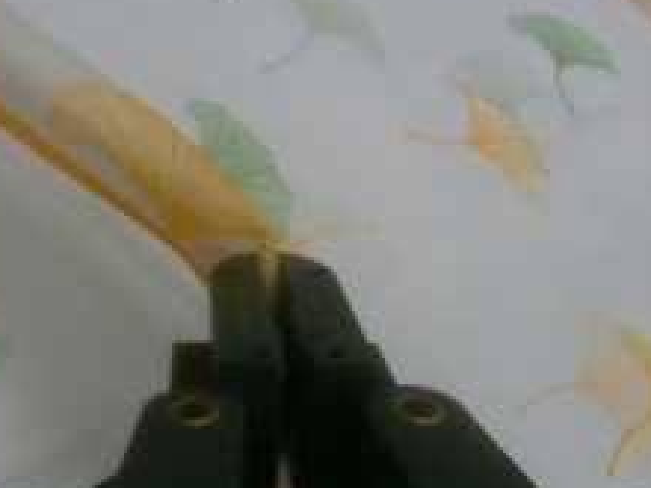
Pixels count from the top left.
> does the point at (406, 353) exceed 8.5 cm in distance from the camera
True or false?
true
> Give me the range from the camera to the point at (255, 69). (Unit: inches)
8.9
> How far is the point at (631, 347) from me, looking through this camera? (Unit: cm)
24.7
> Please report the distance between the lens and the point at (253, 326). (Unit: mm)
85
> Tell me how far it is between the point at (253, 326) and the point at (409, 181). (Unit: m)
0.159
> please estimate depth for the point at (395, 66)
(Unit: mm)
261
